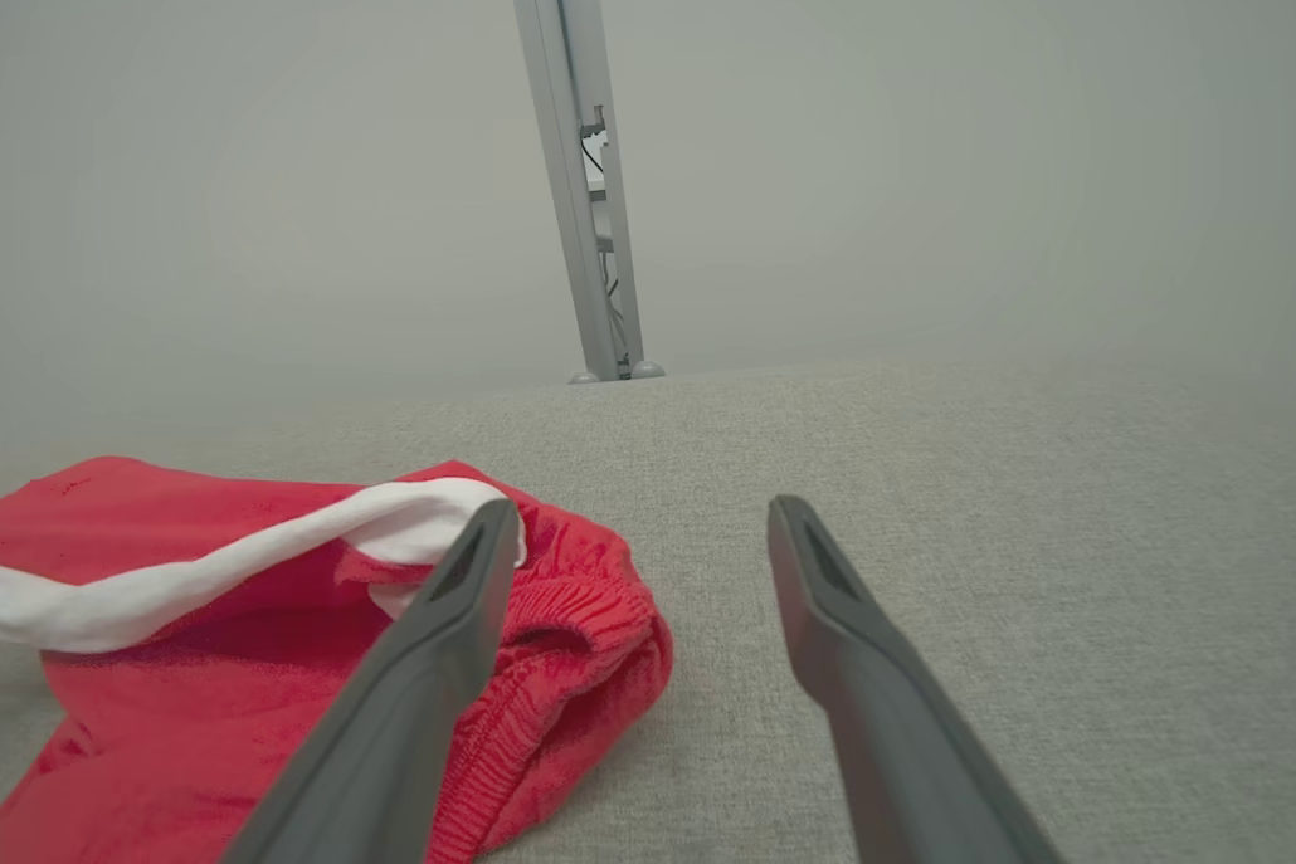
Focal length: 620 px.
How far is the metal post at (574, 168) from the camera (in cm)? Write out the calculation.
Actual size ≈ 7.1 cm
Endpoints: (547, 173), (619, 162)
Size in pixels = sqrt((619 - 547)^2 + (173 - 162)^2) = 73 px
Distance from the camera = focal length * actual size / size in pixels = 620 * 7.1 / 73 = 60.3 cm
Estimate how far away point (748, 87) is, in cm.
56.3
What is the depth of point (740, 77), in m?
0.560
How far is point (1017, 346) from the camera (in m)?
0.668
